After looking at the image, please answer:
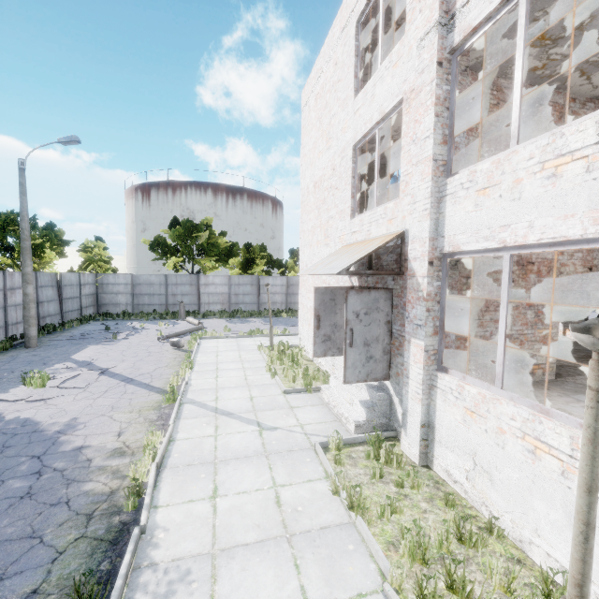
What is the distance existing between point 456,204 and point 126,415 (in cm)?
894

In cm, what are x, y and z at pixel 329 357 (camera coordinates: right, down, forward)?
(112, 215, 1101)

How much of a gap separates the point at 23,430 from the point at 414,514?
8518mm

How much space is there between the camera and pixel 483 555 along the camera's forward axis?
3.95 meters

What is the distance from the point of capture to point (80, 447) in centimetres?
629

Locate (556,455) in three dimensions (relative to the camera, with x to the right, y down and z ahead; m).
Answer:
(3.10, 1.88, 3.62)

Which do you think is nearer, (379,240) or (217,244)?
(379,240)

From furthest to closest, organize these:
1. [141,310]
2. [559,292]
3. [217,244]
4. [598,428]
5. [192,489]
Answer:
1. [217,244]
2. [141,310]
3. [559,292]
4. [192,489]
5. [598,428]

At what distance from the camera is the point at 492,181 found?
443 cm

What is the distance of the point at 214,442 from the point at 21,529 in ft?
10.2

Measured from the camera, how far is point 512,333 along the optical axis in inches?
274

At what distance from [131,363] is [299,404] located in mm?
7856

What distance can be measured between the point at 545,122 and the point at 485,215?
4.41 metres

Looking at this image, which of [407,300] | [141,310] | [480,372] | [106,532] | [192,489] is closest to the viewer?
[106,532]

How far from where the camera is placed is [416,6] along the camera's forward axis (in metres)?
6.09

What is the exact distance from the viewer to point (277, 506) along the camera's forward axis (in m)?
4.74

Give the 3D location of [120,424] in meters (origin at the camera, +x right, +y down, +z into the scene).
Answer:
(-4.36, 3.04, 7.29)

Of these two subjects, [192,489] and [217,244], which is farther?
[217,244]

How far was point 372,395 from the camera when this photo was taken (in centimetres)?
738

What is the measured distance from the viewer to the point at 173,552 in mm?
3936

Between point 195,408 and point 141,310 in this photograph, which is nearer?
point 195,408

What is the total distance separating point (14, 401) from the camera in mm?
8492

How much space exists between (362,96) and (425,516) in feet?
32.1
